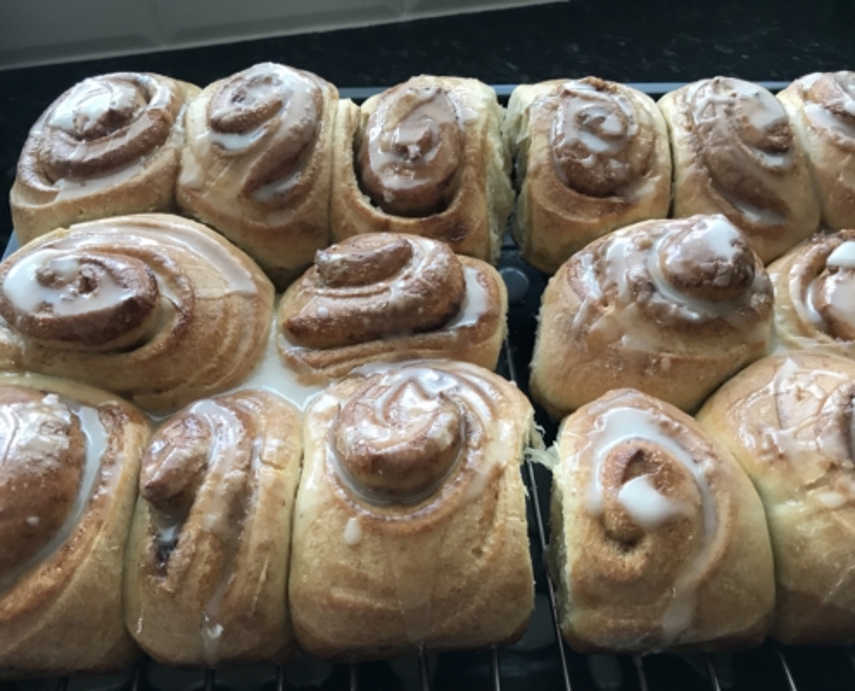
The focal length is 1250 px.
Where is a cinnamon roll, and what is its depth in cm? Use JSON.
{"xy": [413, 513], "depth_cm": 38.4}
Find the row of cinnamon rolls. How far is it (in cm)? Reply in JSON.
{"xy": [273, 161], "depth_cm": 46.1}
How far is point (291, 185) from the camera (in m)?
0.466
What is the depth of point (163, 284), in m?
0.430
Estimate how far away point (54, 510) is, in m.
0.384
